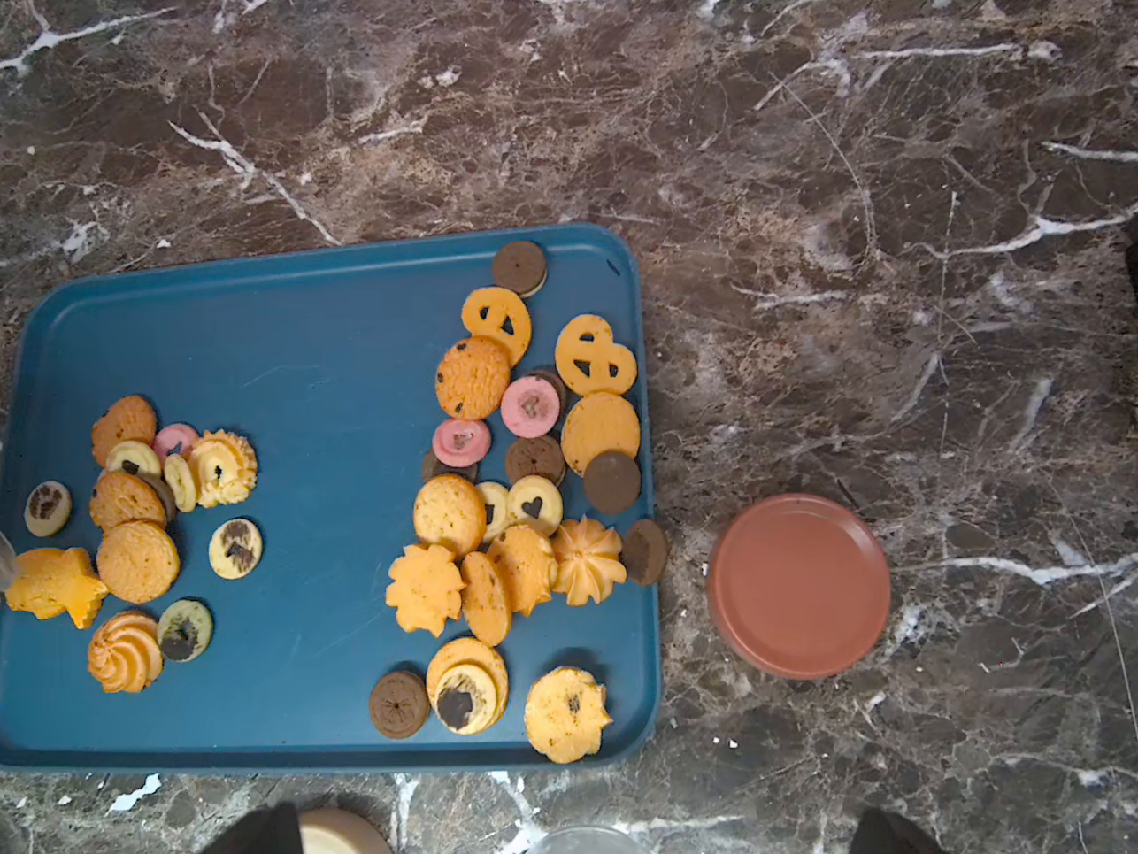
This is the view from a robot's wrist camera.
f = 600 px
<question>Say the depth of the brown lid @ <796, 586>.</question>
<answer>279 mm</answer>
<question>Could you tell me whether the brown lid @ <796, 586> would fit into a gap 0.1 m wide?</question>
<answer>yes</answer>
